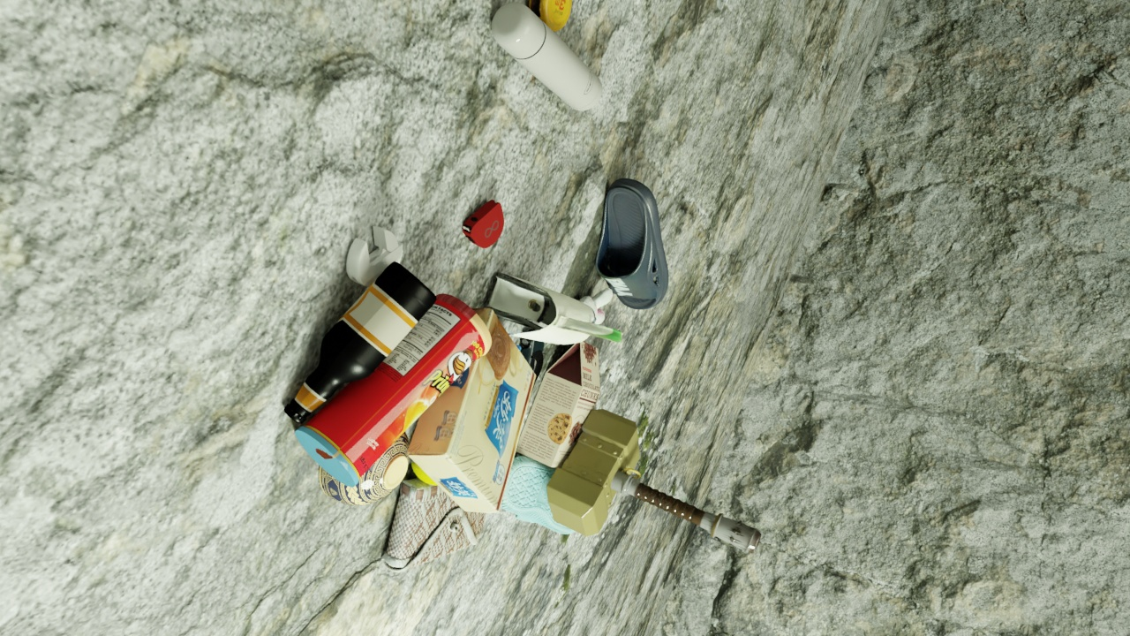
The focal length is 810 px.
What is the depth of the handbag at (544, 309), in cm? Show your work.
Opposite edges: (486, 299), (621, 334)
True span across the line of sight: about 18.8 cm
Span in the image = sqrt((621 - 486)^2 + (334 - 299)^2) = 139 px
Distance = focal length * true span / span in the image = 810 * 18.8 / 139 = 109.6 cm
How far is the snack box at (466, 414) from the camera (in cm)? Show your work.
Opposite edges: (498, 317), (444, 491)
True span across the line of sight: about 22.6 cm
Span in the image = sqrt((498 - 444)^2 + (491 - 317)^2) = 182 px
Distance = focal length * true span / span in the image = 810 * 22.6 / 182 = 100.6 cm
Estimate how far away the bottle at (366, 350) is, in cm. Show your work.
Opposite edges: (417, 277), (290, 417)
True span across the line of sight: about 18.7 cm
Span in the image = sqrt((417 - 290)^2 + (417 - 277)^2) = 189 px
Distance = focal length * true span / span in the image = 810 * 18.7 / 189 = 80.1 cm
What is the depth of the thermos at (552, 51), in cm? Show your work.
Opposite edges: (497, 10), (596, 105)
True span across the line of sight: about 16.5 cm
Span in the image = sqrt((596 - 497)^2 + (105 - 10)^2) = 137 px
Distance = focal length * true span / span in the image = 810 * 16.5 / 137 = 97.6 cm
